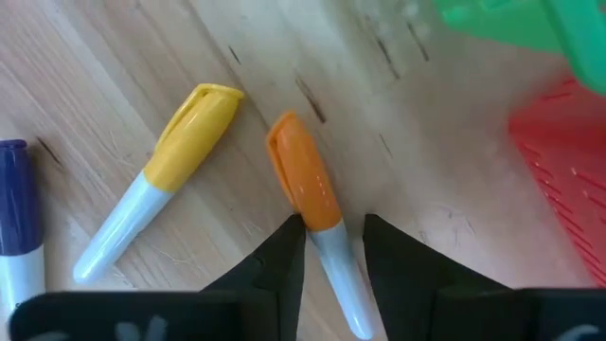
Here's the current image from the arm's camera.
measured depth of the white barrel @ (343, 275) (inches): 4.0
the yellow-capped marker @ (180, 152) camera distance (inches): 3.3
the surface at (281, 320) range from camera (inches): 2.4
